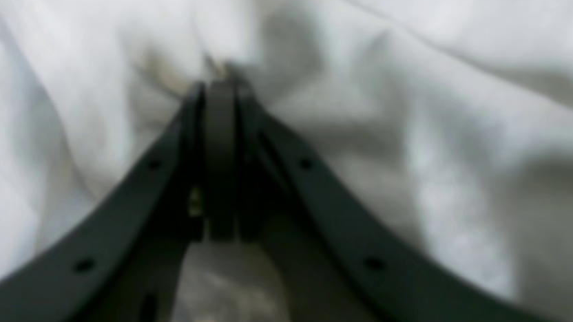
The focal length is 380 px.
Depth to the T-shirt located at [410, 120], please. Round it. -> 4 inches
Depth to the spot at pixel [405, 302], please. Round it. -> 2 inches
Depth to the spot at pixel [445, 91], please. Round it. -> 4 inches
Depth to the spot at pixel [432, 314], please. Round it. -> 2 inches
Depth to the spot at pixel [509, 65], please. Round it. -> 4 inches
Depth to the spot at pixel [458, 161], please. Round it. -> 4 inches
